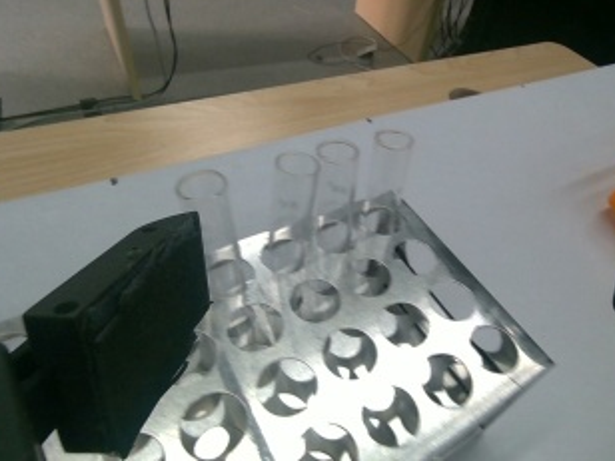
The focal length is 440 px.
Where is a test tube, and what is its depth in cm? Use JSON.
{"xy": [338, 152], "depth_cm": 15.7}
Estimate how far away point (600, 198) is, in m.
0.352
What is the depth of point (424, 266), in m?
0.177
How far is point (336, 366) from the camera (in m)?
0.142
